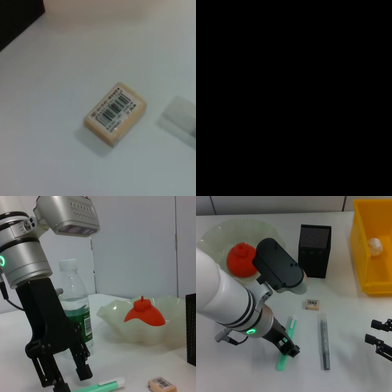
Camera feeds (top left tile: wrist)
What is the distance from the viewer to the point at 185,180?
0.724ft

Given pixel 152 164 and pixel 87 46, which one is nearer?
pixel 152 164

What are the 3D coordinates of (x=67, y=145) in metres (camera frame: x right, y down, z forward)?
(-0.018, 0.028, 0.231)

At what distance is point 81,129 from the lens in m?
0.23

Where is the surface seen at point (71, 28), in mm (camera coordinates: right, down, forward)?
(-17, -46, 265)

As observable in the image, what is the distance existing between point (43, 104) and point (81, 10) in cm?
7.3

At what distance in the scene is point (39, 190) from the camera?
8.66 inches

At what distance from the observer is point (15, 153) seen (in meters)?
0.23

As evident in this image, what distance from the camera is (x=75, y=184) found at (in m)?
0.22

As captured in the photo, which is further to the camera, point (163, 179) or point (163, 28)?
point (163, 28)

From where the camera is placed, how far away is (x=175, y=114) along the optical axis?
238 millimetres

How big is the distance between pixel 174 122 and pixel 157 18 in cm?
7.8

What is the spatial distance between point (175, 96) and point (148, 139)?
3.4 cm

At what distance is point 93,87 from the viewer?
24.7 centimetres

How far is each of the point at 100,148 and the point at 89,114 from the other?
0.070 ft

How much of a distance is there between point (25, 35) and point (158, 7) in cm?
9.2

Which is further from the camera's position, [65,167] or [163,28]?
[163,28]

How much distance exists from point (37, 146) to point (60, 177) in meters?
0.02

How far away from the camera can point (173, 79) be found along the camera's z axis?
24.9 centimetres

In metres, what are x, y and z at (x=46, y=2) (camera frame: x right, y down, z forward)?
(-0.035, -0.065, 0.274)

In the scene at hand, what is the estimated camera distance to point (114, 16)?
26.9 centimetres
